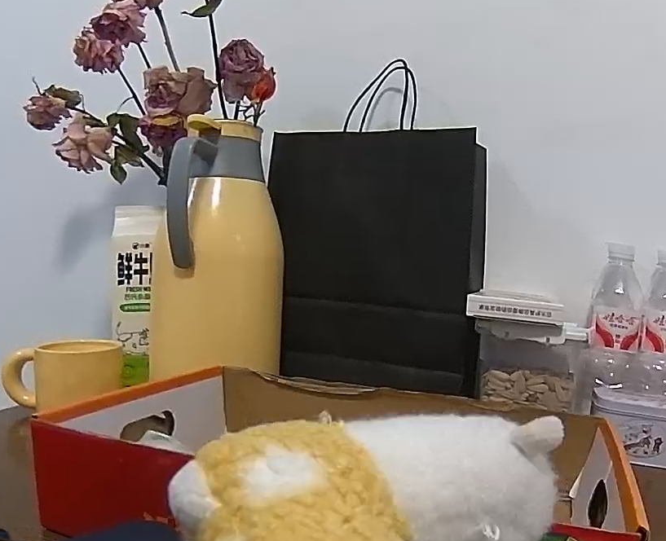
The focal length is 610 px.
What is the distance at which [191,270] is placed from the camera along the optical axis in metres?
0.570

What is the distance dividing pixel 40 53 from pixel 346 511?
1.146 m

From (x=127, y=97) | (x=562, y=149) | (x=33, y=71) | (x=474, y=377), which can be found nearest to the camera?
(x=474, y=377)

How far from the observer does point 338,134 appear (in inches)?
27.36

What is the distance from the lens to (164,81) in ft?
2.099

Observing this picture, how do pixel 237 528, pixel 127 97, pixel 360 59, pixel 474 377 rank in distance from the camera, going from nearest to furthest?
pixel 237 528 → pixel 474 377 → pixel 360 59 → pixel 127 97

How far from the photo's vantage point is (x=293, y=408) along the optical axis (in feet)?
1.622

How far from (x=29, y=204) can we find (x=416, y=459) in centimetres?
104.2

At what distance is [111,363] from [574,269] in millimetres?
530

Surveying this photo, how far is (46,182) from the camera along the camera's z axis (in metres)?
0.986

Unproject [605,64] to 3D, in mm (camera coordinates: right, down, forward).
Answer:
(333, -273, 676)

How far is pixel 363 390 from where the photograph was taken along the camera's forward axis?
472mm

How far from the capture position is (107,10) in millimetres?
616

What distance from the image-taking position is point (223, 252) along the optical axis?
22.60 inches

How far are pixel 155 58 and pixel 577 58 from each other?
0.618 m

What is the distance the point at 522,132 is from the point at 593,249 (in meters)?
0.165

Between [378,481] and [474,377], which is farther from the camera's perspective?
[474,377]

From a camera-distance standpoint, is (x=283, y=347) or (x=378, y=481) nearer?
(x=378, y=481)

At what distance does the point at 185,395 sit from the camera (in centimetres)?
46.3

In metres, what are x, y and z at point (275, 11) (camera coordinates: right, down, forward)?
(-0.079, -0.386, 0.833)

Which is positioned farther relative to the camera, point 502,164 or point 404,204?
point 502,164

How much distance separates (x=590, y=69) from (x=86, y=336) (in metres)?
0.852

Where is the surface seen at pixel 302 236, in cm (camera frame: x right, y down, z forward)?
(-3.5, -4.0, 70.4)
